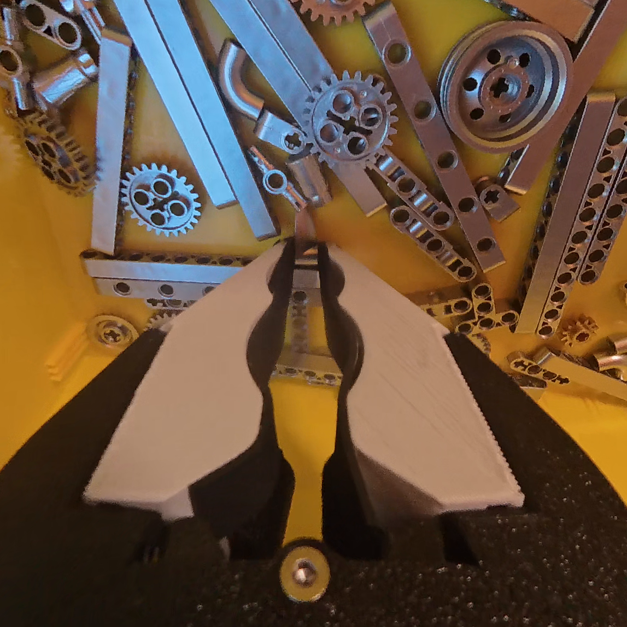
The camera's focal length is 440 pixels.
How far back is the spot at <203, 79> relative to the spot at <421, 381>, as seen by the camera? No need to be exact. Answer: approx. 3 centimeters
From the camera, how far is the spot at <15, 126>? No need to be exact. Answer: approx. 13 centimeters
Find the depth of the spot at <40, 96>. No need to be exact. Answer: approx. 12 centimeters
